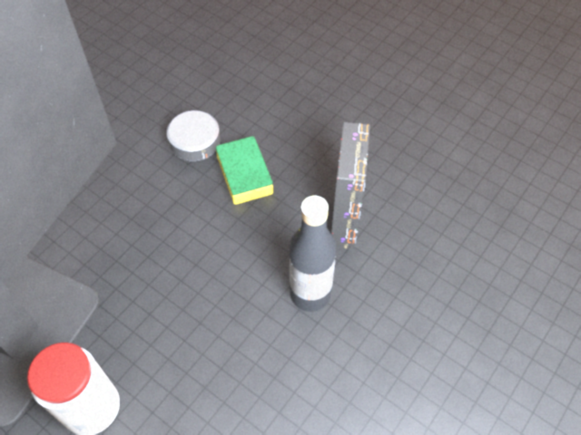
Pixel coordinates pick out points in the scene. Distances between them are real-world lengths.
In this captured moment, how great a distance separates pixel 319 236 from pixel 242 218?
0.259 metres

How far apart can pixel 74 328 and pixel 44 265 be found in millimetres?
117

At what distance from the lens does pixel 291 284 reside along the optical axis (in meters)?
0.908

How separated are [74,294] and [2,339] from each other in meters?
0.124

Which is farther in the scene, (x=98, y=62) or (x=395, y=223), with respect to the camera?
(x=98, y=62)

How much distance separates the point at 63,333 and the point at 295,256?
0.354m

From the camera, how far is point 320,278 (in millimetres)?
861

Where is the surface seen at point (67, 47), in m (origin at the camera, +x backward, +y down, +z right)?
(-0.793, -0.205, -0.269)

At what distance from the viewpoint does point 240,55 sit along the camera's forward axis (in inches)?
47.97

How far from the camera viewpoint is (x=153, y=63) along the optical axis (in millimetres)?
1208

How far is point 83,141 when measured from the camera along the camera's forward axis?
0.898 metres

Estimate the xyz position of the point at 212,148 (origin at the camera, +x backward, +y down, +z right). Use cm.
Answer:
(-108.2, -11.4, -12.8)

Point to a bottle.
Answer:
(311, 257)

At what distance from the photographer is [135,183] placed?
1.066 m

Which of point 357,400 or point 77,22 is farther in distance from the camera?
point 77,22

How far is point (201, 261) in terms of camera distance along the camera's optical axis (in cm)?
99.0

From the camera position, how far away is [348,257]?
0.992 m

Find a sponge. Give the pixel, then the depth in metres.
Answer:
(244, 169), 1.042 metres
